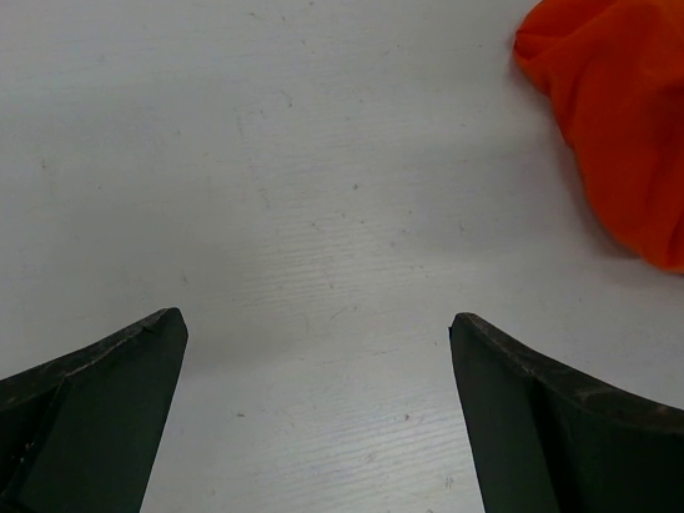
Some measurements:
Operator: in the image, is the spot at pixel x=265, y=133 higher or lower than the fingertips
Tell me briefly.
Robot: The spot at pixel x=265, y=133 is higher in the image.
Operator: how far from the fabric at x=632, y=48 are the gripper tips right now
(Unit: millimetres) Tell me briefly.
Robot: 244 millimeters, roughly.
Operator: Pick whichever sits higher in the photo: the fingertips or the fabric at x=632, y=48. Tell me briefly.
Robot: The fabric at x=632, y=48 is higher in the photo.
